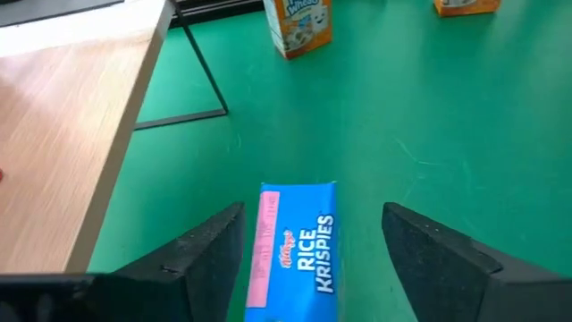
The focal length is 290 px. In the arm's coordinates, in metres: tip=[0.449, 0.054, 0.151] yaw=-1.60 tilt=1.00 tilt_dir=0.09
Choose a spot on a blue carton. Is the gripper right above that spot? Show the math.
Blue carton: pixel (292, 285)
Spot straight below the gripper: (321, 238)
Offset right in the picture ≈ -0.013 m
Offset up in the picture ≈ -0.019 m
Picture right, in the arm's axes = (cos(yaw), sin(yaw)) = (cos(-1.60), sin(-1.60)) = (-0.029, -1.000)
Picture up, in the arm's axes = (-sin(yaw), cos(yaw)) = (1.000, -0.029)
Move = offset right × picture right + offset up × picture up = -0.013 × (-0.029, -1.000) + (-0.019) × (1.000, -0.029) = (-0.019, 0.014) m
Target = tip + move = (0.449, 0.054) + (-0.019, 0.014) = (0.430, 0.068) m
Length of the move = √((-0.019)² + 0.014²) = 0.024 m
Lined up (within 0.02 m)? 0.024 ≥ 0.02, so no
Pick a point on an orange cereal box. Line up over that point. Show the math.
Orange cereal box: pixel (298, 17)
Spot straight below the gripper: (321, 238)
Offset right in the picture ≈ -0.013 m
Offset up in the picture ≈ 0.303 m
Picture right, in the arm's axes = (cos(yaw), sin(yaw)) = (cos(-1.60), sin(-1.60)) = (-0.029, -1.000)
Picture up, in the arm's axes = (-sin(yaw), cos(yaw)) = (1.000, -0.029)
Move = offset right × picture right + offset up × picture up = -0.013 × (-0.029, -1.000) + 0.303 × (1.000, -0.029) = (0.303, 0.004) m
Target = tip + move = (0.449, 0.054) + (0.303, 0.004) = (0.752, 0.058) m
Length of the move = √(0.303² + 0.004²) = 0.303 m
Lined up before the move (within 0.02 m)? 0.303 ≥ 0.02, so no
